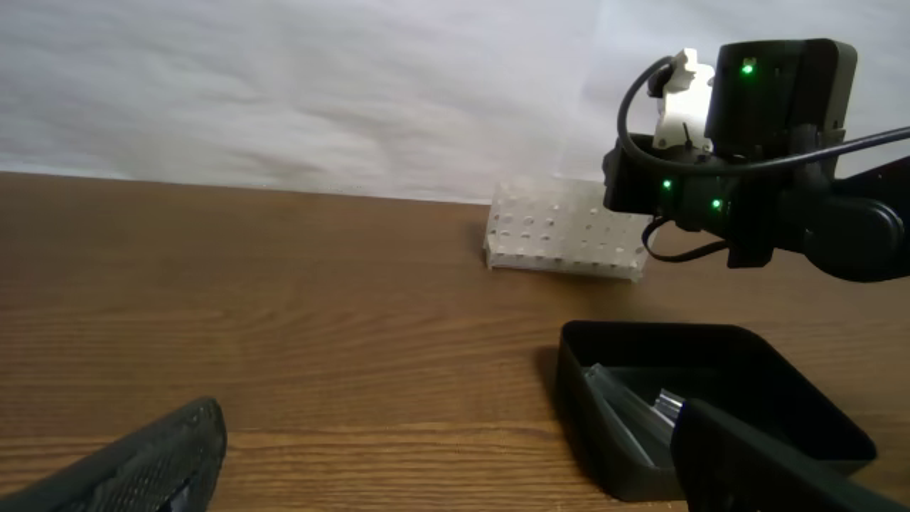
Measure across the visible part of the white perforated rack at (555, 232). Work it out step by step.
Real span ≈ 10.1 cm
Opposite edges: (564, 271), (572, 179)
Span in pixels = sqrt((572 - 564)^2 + (271 - 179)^2) = 92 px
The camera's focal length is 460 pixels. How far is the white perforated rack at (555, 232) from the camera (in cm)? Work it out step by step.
Depth = focal length * real span / span in pixels = 460 * 10.1 / 92 = 50.5 cm
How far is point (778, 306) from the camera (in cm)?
52.7
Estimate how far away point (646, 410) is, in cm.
34.5
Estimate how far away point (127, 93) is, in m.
0.534
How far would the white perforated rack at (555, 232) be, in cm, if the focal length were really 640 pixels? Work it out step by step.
Depth = focal length * real span / span in pixels = 640 * 10.1 / 92 = 70.3 cm
